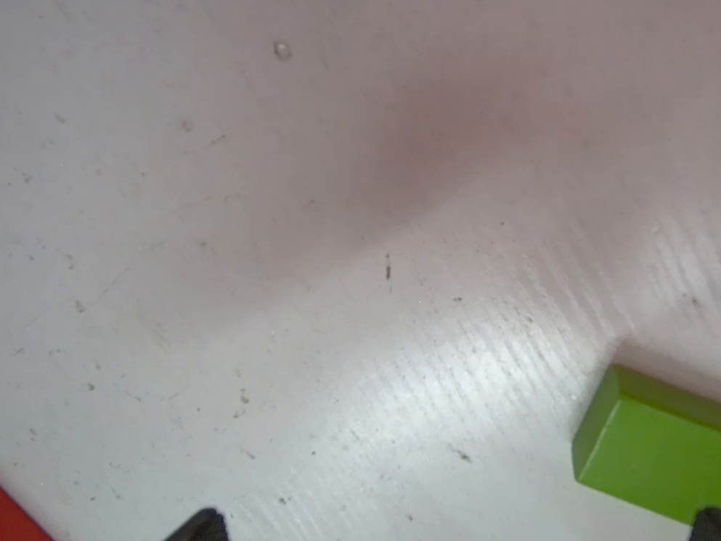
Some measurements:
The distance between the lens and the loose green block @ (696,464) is 11 centimetres.
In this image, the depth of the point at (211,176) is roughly 15 centimetres.
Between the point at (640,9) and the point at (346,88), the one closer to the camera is the point at (640,9).
